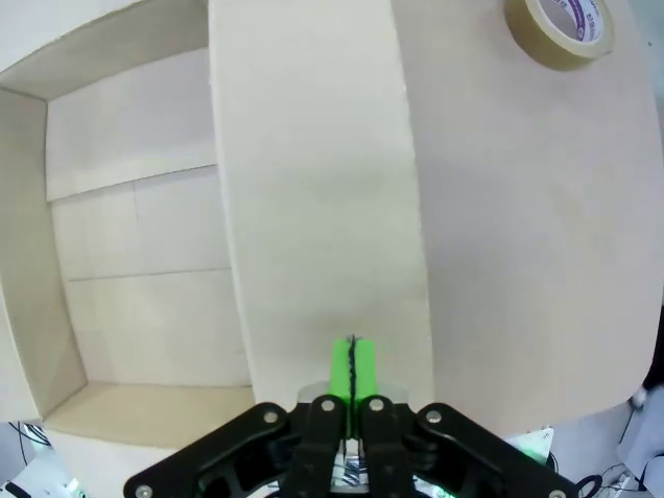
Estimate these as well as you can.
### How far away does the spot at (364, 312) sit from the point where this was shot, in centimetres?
23.3 cm

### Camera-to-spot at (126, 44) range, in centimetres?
27.1 cm

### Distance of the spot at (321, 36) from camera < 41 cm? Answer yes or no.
Yes

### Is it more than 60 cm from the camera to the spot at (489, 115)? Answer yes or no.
No

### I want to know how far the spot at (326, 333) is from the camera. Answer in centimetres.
23.6 cm

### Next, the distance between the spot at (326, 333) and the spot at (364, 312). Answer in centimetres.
2.9 cm

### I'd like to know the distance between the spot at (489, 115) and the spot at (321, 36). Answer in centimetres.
18.9 cm

